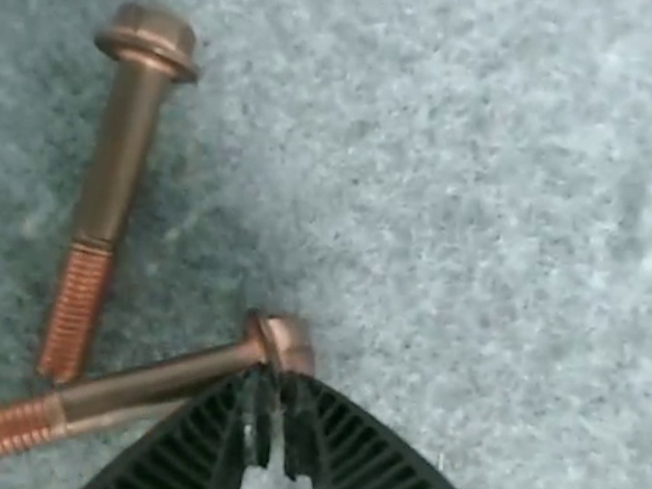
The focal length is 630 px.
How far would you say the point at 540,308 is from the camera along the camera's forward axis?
0.131 m

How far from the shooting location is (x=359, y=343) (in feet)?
0.420

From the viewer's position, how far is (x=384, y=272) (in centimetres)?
13.0

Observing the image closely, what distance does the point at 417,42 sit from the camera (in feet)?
0.439

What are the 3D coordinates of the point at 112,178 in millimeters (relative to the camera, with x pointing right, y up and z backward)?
(-41, 13, -122)

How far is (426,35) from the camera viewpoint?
0.134m

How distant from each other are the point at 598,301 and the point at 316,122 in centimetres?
6.9

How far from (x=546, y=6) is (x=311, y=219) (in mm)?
67

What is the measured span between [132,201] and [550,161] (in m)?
0.086

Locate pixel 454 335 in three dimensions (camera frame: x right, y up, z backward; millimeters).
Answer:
(27, -19, -130)

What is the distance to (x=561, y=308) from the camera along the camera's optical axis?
5.18 inches

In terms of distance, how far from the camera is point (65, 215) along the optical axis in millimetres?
125

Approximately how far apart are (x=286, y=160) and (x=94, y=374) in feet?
0.188

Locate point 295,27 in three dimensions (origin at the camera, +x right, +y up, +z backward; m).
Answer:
(-0.006, 0.045, -0.132)

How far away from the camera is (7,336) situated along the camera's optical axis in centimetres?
12.3

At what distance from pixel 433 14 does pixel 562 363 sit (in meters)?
0.077

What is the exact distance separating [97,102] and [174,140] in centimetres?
1.7

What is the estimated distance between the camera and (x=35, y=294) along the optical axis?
12.4cm
